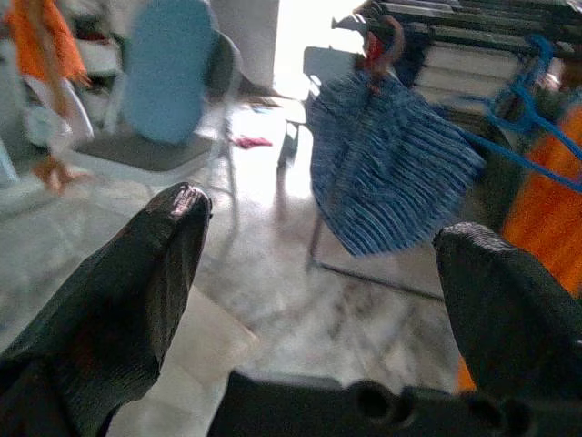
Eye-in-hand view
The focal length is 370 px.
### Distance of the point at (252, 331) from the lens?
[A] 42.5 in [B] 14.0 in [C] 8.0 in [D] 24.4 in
[A] 42.5 in

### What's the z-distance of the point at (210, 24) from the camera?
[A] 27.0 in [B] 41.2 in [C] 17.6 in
[B] 41.2 in

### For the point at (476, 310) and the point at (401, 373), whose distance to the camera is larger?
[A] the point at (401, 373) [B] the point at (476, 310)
[A] the point at (401, 373)

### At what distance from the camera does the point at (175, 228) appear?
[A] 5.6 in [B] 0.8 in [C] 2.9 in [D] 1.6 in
[C] 2.9 in

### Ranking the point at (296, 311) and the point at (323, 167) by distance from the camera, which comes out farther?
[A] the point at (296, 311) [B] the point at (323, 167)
[A] the point at (296, 311)

